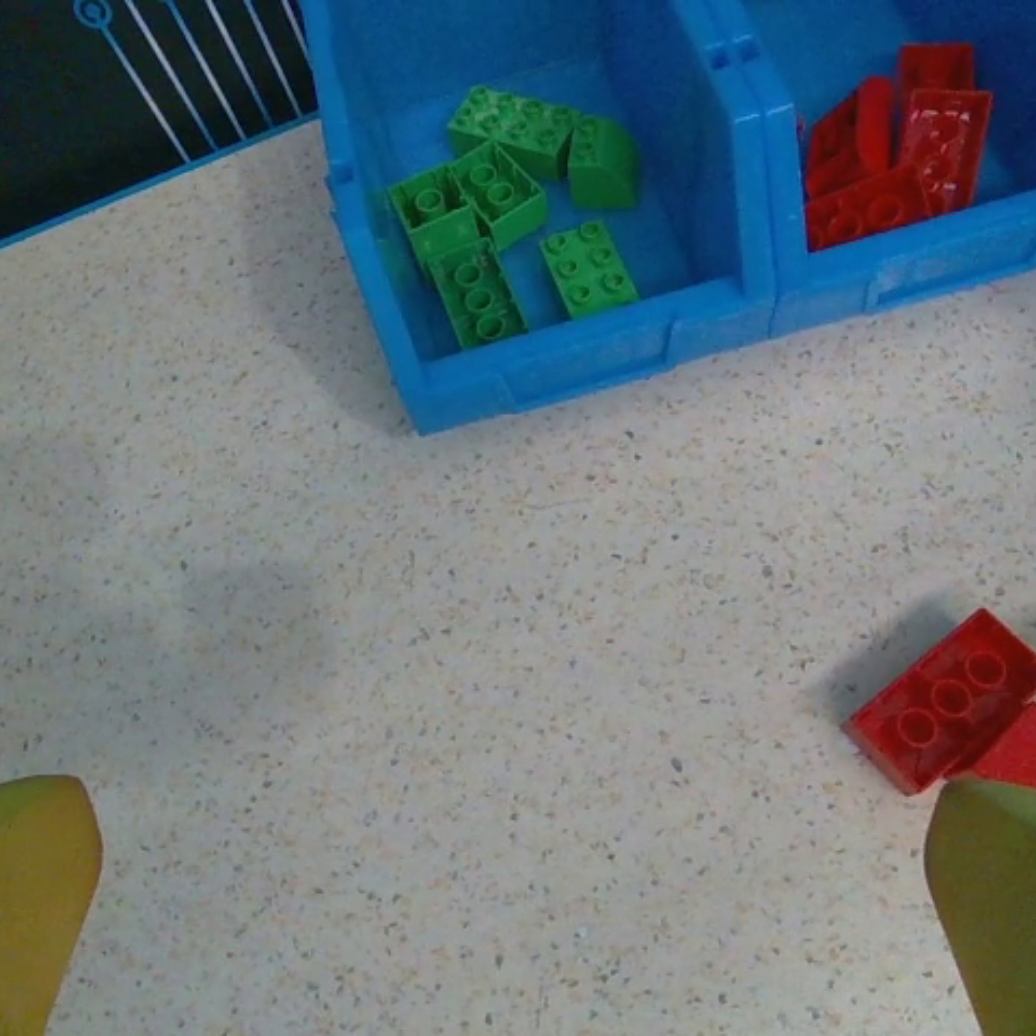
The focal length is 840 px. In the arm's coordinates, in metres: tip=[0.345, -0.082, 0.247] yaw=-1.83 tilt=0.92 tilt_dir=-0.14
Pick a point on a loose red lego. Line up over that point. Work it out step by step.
Loose red lego: at (948, 702)
Where the gripper would land: (604, 884)
Gap right in the picture ~ 0.122 m
Gap up in the picture ~ 0.058 m
Picture right, in the arm's axes = (cos(yaw), sin(yaw)) = (cos(-1.83), sin(-1.83)) = (-0.256, -0.967)
Picture up, in the arm's axes = (-sin(yaw), cos(yaw)) = (0.967, -0.256)
Move = gap right * picture right + gap up * picture up = 0.122 * (-0.256, -0.967) + 0.058 * (0.967, -0.256) = (0.025, -0.133) m
Goal = tip + move = (0.345, -0.082) + (0.025, -0.133) = (0.370, -0.215) m
Length of the move = sqrt(0.025**2 + (-0.133)**2) = 0.135 m
Lined up before the move (within 0.02 m)? 0.135 >= 0.02, so no
